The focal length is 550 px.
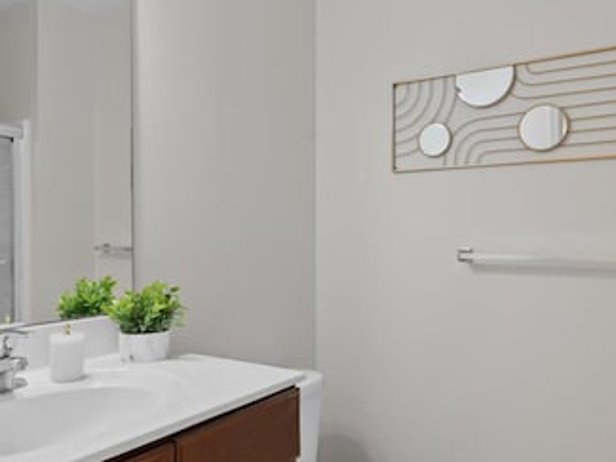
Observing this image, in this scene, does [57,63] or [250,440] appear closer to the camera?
[250,440]

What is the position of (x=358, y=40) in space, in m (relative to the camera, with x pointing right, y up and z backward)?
(0.20, 0.75, -2.17)

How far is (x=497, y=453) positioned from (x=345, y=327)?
70 cm

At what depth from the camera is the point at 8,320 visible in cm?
123

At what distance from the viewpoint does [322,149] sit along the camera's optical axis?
89.3 inches

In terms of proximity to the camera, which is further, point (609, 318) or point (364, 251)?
point (364, 251)

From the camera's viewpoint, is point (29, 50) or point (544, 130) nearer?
point (29, 50)

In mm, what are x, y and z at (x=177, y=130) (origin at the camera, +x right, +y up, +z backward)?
(-391, 302, -1643)

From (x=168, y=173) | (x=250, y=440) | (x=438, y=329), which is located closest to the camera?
(x=250, y=440)

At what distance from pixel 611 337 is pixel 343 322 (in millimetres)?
943

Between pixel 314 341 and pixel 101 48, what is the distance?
1.37 meters

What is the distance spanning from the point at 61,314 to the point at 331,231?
116cm

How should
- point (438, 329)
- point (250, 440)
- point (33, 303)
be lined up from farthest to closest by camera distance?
point (438, 329), point (33, 303), point (250, 440)

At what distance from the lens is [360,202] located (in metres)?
2.18

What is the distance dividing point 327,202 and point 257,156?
428 millimetres

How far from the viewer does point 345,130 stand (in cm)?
221

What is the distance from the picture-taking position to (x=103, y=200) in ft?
4.77

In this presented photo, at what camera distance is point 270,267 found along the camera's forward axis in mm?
2015

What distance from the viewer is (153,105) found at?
1.57 meters

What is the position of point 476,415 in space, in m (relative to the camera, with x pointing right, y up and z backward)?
(0.58, -0.64, -1.93)

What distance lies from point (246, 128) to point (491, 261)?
95cm

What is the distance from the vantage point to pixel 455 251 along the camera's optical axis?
1.96 meters

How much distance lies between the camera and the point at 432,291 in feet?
6.61
